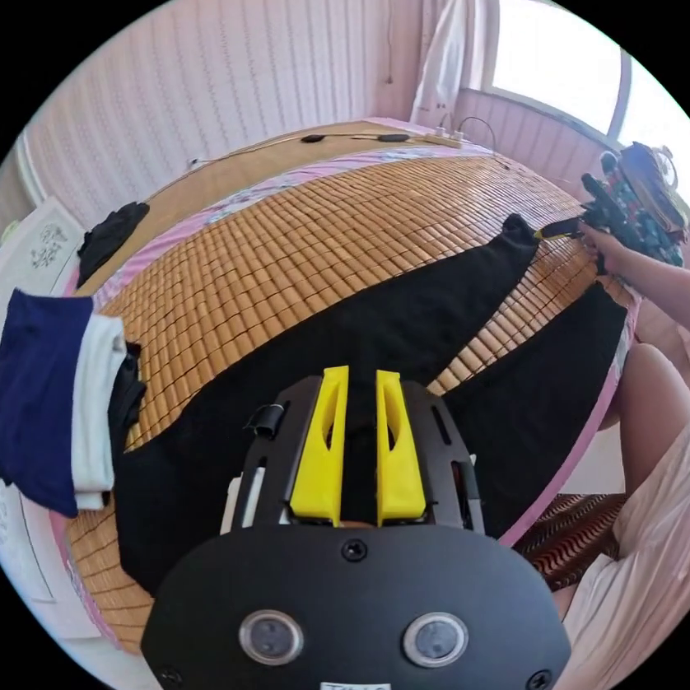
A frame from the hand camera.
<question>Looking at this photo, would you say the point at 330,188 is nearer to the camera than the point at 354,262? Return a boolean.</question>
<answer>false</answer>
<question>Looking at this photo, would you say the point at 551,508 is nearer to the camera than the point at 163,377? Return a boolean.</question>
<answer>true</answer>
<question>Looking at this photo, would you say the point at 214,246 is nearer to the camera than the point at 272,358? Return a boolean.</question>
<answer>false</answer>
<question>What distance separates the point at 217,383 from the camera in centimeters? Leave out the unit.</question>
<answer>38.6</answer>
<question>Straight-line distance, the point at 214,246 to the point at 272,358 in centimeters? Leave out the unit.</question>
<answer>48.2</answer>
